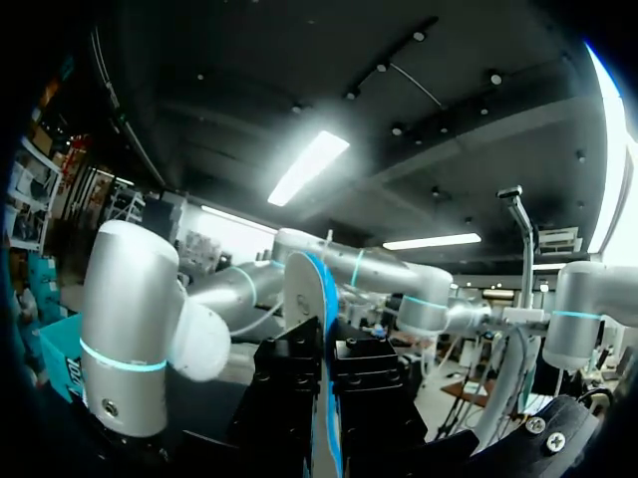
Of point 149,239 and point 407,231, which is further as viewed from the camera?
point 407,231

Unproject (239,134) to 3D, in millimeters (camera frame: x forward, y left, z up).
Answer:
(2618, 1256, 1626)

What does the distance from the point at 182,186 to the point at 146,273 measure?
553.2 centimetres

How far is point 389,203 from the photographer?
341.9 centimetres

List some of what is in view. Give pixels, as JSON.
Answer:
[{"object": "blue insole", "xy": [320, 300]}]

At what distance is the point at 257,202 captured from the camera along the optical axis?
462.3 cm

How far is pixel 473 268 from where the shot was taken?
4.667m

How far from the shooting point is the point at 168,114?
82.87 inches

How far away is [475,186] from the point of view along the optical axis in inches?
95.08

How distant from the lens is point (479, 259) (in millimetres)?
4319

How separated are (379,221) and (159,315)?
13.967 ft

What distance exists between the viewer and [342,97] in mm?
1817

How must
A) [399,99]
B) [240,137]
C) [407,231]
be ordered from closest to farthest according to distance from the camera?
[399,99]
[240,137]
[407,231]

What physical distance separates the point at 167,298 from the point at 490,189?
136.58 inches

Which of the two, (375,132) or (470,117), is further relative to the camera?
(375,132)

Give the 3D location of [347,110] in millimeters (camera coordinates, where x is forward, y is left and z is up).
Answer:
(1976, -248, 1494)

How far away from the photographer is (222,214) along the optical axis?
14.895 feet

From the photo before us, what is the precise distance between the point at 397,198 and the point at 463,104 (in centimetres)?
196.5
